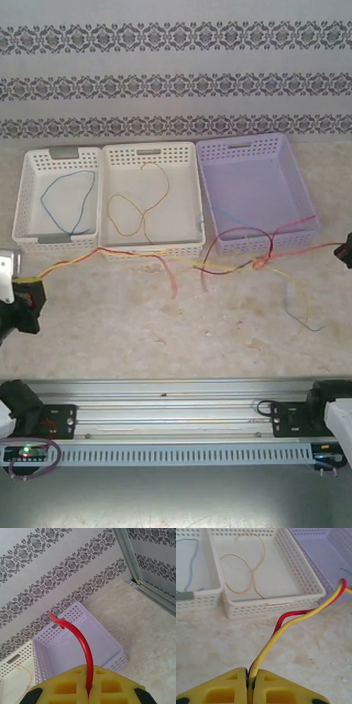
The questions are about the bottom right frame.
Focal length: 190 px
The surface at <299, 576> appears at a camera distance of 22.2 inches.
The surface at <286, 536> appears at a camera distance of 24.1 inches.
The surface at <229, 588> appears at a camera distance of 19.9 inches.
